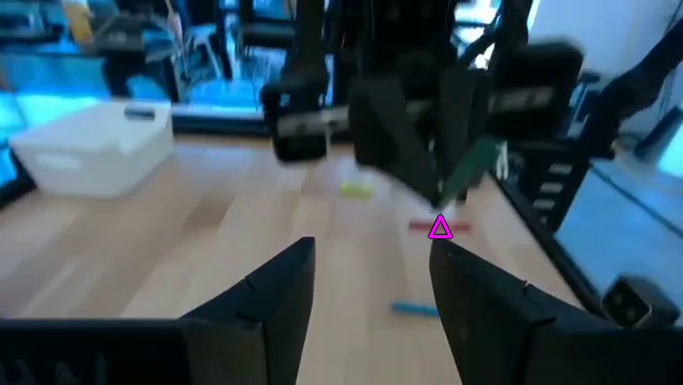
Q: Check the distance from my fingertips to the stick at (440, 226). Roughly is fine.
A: about 39 cm
